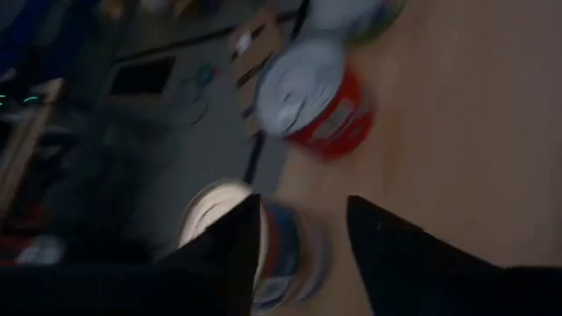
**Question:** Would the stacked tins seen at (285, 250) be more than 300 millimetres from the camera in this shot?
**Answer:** No

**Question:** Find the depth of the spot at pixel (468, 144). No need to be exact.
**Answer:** Roughly 19 centimetres

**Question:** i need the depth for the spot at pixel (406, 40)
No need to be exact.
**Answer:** Roughly 24 centimetres

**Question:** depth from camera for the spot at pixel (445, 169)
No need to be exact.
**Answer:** Roughly 19 centimetres

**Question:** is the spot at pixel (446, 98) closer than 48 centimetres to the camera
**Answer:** Yes

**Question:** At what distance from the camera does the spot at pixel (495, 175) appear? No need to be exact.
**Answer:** Roughly 18 centimetres

